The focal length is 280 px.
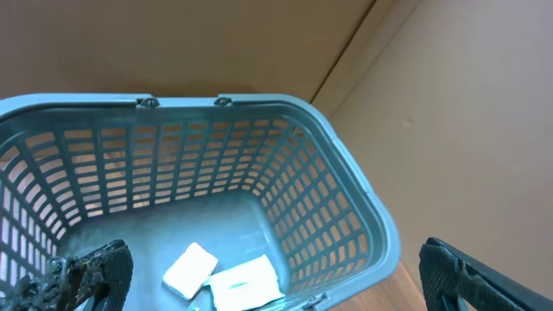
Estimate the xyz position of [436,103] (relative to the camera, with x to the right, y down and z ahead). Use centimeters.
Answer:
(33.6, -11.2, 58.8)

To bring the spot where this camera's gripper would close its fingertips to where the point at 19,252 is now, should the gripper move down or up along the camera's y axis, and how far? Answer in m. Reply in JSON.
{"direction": "down", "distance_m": 0.066}

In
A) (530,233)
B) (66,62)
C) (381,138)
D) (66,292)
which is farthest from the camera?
(381,138)

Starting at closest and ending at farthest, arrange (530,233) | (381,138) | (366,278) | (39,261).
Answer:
(366,278) < (39,261) < (530,233) < (381,138)

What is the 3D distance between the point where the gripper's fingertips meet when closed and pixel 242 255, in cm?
45.8

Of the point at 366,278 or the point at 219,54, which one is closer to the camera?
the point at 366,278

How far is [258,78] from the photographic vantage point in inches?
23.93

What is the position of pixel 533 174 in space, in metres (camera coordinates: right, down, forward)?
(0.436, 0.030, 0.473)

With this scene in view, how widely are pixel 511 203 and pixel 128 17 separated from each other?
718 mm

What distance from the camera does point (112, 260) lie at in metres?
0.080

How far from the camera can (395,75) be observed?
659 mm

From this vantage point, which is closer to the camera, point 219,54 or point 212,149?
point 212,149

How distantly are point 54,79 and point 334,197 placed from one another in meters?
0.485

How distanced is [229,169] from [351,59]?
1.302 feet

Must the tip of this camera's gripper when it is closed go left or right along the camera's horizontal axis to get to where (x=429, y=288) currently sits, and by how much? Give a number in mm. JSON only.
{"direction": "right", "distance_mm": 47}

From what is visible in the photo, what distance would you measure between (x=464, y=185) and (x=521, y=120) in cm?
15.5

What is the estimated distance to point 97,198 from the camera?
42.5 cm

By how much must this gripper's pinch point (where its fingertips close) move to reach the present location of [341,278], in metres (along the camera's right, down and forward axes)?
(0.079, 0.116, 0.246)

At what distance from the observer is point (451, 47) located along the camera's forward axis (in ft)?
1.801

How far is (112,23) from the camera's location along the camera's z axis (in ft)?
1.366

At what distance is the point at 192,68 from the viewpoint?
0.527 m

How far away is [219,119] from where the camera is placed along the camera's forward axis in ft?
1.356

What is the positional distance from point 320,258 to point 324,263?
0.041 ft

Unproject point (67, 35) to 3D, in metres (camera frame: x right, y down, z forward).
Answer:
(-0.307, -0.177, 0.407)

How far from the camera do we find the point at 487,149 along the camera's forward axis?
0.522 metres

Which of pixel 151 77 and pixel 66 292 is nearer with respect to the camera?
pixel 66 292

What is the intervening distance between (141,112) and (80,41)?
0.627 ft
